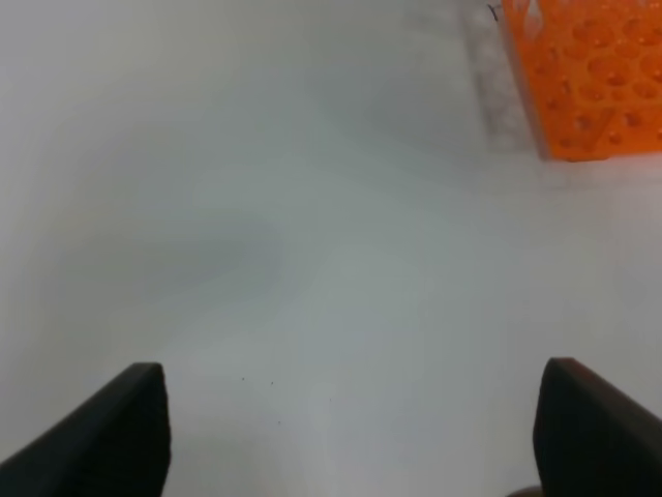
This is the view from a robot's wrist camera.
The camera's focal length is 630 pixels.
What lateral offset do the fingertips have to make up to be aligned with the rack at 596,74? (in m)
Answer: right 0.169m
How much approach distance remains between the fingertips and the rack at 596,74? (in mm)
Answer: 326mm
